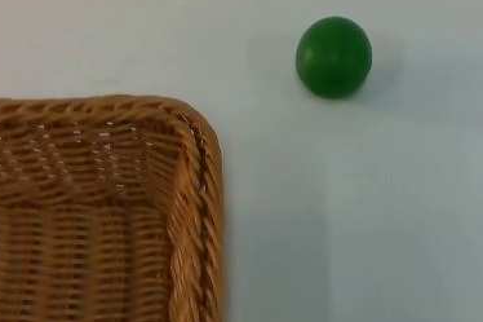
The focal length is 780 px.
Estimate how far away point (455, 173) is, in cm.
44.2
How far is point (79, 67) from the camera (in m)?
0.470
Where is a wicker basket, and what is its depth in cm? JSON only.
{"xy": [60, 223], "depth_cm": 41.6}
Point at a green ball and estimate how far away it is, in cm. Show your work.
Position in the image: (332, 58)
Edges: (333, 17), (333, 97)
Apparent size = 97 - 17 = 80 px
True size ≈ 4.3 cm
Distance from the camera = focal length * true size / apparent size = 780 * 4.3 / 80 = 41.9 cm
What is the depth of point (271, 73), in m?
0.470
